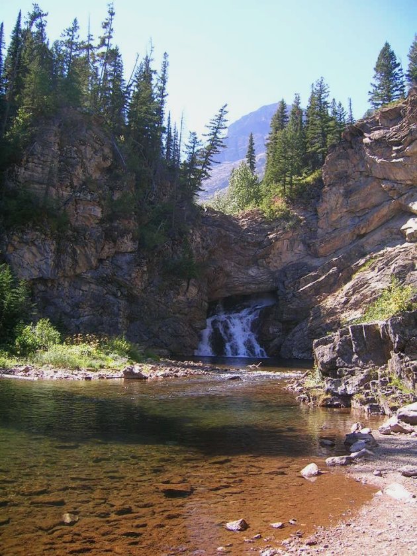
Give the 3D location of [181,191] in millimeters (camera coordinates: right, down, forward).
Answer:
(-3403, -10700, 54062)

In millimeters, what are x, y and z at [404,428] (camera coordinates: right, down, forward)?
(5000, 3849, 11156)

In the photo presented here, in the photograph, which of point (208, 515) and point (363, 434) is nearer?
point (208, 515)

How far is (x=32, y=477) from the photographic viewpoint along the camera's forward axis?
7.29 meters

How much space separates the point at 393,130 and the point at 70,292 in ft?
119

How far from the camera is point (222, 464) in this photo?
863 centimetres

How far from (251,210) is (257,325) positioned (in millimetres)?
15110

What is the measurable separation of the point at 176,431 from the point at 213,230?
4261cm

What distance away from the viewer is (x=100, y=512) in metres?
6.10

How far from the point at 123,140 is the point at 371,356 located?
42024mm

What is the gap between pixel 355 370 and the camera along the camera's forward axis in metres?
17.5

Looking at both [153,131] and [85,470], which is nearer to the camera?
[85,470]

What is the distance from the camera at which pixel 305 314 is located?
1855 inches

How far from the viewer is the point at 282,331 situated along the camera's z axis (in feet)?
160

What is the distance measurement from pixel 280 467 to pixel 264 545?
3409 millimetres

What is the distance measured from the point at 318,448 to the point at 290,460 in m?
1.32

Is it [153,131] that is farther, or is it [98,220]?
[153,131]

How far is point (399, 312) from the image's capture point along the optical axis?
17.0 m

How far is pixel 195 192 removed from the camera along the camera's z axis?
56.5 meters

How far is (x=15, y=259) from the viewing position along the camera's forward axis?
36.2 m

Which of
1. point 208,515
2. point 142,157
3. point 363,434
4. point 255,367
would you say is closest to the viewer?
point 208,515

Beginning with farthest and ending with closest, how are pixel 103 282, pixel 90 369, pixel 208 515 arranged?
pixel 103 282 → pixel 90 369 → pixel 208 515

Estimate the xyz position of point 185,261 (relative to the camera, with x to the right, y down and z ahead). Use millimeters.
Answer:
(-2539, -1824, 47156)
